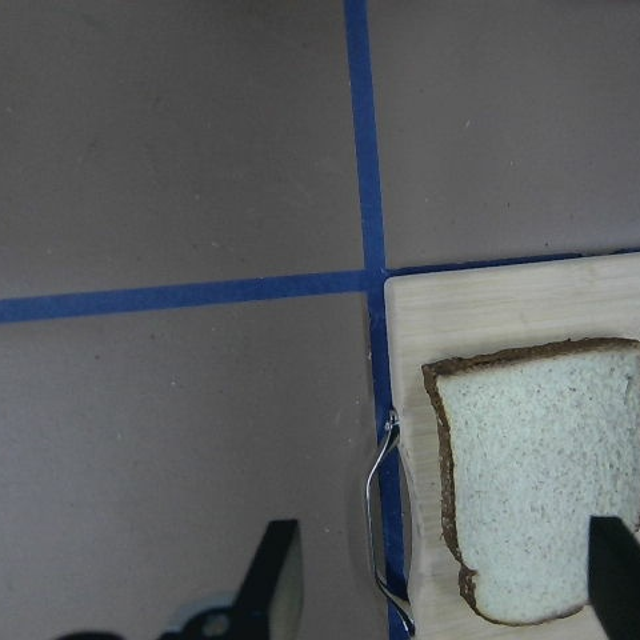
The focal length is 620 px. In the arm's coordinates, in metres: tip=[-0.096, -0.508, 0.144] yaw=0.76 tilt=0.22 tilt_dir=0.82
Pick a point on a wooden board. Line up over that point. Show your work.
Wooden board: pixel (554, 300)
Spot straight below the gripper: (358, 419)
Gap right in the image: about 0.093 m
Gap up in the image: about 0.056 m
Image right, in the arm's axes = (cos(yaw), sin(yaw)) = (cos(0.76), sin(0.76)) = (0.725, 0.689)
Image up, in the arm's axes = (-sin(yaw), cos(yaw)) = (-0.689, 0.725)
Move = gap right * image right + gap up * image up = 0.093 * (0.725, 0.689) + 0.056 * (-0.689, 0.725) = (0.029, 0.105) m
New position = tip + move = (-0.096, -0.508) + (0.029, 0.105) = (-0.067, -0.403) m
Length of the move = sqrt(0.029^2 + 0.105^2) = 0.109 m
Lined up to begin with (within 0.02 m)? 0.109 >= 0.02, so no
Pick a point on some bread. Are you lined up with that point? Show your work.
Bread: pixel (543, 474)
Spot straight below the gripper: (358, 419)
Gap right in the image: about 0.085 m
Gap up in the image: about -0.027 m
Image right, in the arm's axes = (cos(yaw), sin(yaw)) = (cos(0.76), sin(0.76)) = (0.725, 0.689)
Image up, in the arm's axes = (-sin(yaw), cos(yaw)) = (-0.689, 0.725)
Move = gap right * image right + gap up * image up = 0.085 * (0.725, 0.689) + (-0.027) * (-0.689, 0.725) = (0.080, 0.039) m
New position = tip + move = (-0.096, -0.508) + (0.080, 0.039) = (-0.016, -0.469) m
Length of the move = sqrt(0.080^2 + 0.039^2) = 0.089 m
Lined up (within 0.02 m)? 0.089 >= 0.02, so no
